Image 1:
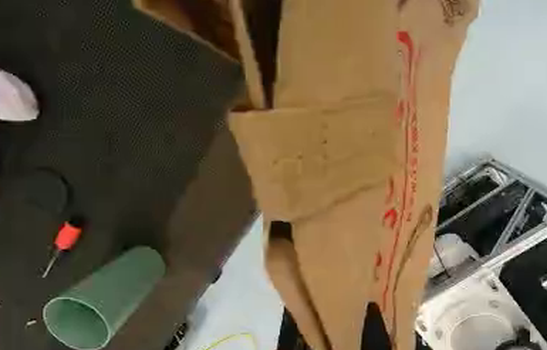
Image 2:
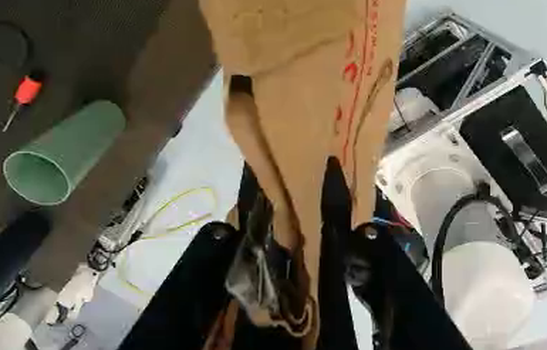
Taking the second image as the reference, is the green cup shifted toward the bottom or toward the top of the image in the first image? Toward the bottom.
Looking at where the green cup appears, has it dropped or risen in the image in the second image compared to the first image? Risen.
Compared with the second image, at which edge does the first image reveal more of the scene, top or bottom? Top.
